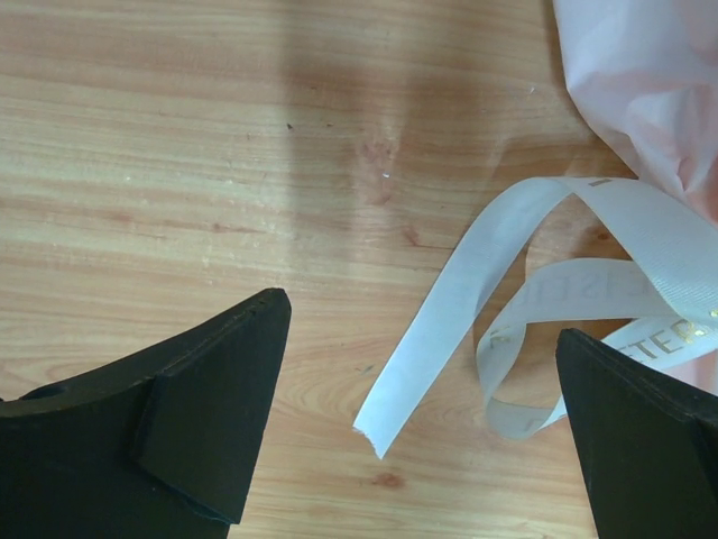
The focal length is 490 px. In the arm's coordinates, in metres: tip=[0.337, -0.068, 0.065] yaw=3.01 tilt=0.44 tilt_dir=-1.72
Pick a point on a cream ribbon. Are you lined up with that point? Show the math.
Cream ribbon: pixel (698, 298)
Going straight down, the gripper lands at: (417, 265)
Gap right in the image ~ 0.078 m
Gap up in the image ~ 0.018 m (as if seen from straight overhead; perspective puts the point's pixel below the landing spot)
Image right, in the arm's axes = (cos(yaw), sin(yaw)) = (cos(3.01), sin(3.01)) = (-0.991, 0.131)
Image up, in the arm's axes = (-sin(yaw), cos(yaw)) = (-0.131, -0.991)
Move = gap right * image right + gap up * image up = 0.078 * (-0.991, 0.131) + 0.018 * (-0.131, -0.991) = (-0.080, -0.008) m
Goal = tip + move = (0.337, -0.068) + (-0.080, -0.008) = (0.257, -0.076) m
Distance to move = sqrt((-0.080)**2 + (-0.008)**2) = 0.080 m
Lined up (within 0.02 m)? 0.080 >= 0.02, so no
